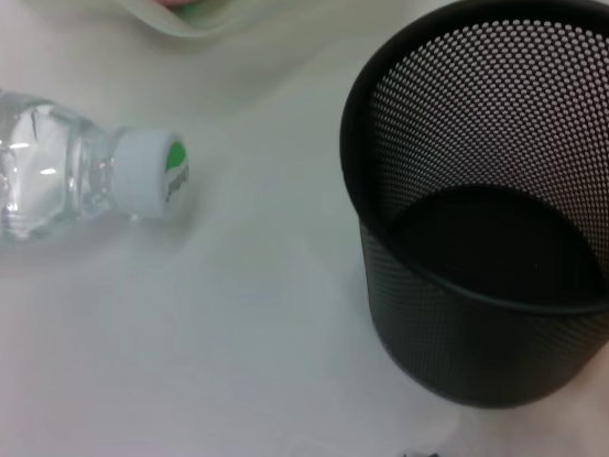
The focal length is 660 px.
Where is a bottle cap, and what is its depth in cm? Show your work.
Pixel: (151, 159)
Opposite edges: (150, 130), (150, 217)
Size in pixels = 217 - 130 = 87 px
Real size ≈ 3.0 cm
Distance = focal length × real size / size in pixels = 660 × 3.0 / 87 = 22.8 cm
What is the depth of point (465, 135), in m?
0.215
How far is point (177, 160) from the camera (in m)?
0.236
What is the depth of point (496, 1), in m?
0.164
